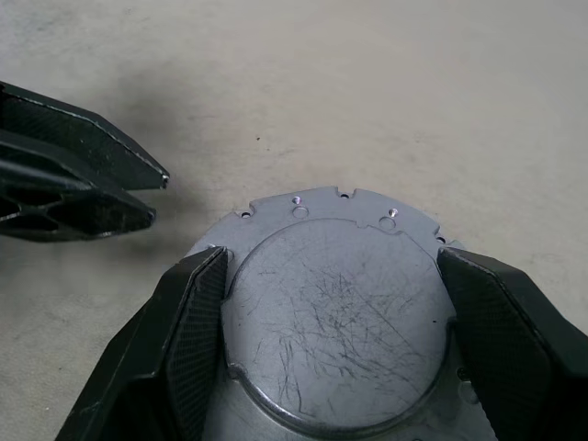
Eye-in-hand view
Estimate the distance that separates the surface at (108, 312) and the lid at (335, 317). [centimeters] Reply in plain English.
Around 7.4 cm.
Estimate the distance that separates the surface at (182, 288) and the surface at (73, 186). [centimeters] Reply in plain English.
Around 4.4 cm.
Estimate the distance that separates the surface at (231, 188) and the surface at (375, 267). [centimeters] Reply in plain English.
Around 7.4 cm.
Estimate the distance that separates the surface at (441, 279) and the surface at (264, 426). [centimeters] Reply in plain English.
Around 5.7 cm.
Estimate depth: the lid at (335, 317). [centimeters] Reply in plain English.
8.9 cm.
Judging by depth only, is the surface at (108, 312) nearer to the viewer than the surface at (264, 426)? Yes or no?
No.
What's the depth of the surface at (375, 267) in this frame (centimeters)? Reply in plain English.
Close to 9.7 cm.
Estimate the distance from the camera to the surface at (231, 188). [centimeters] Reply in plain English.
Looks like 14.9 cm.
